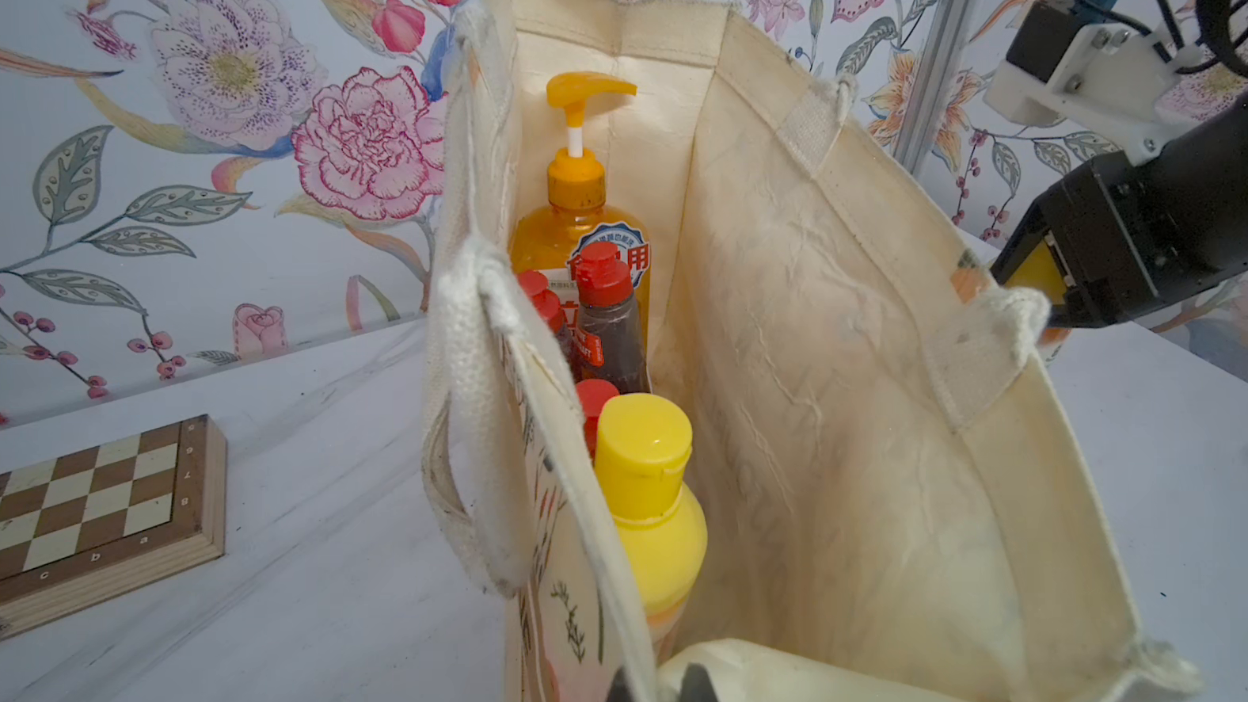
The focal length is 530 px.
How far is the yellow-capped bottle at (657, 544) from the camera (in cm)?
15.8
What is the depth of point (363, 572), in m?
0.380
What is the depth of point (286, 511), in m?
0.413
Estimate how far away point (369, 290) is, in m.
0.584
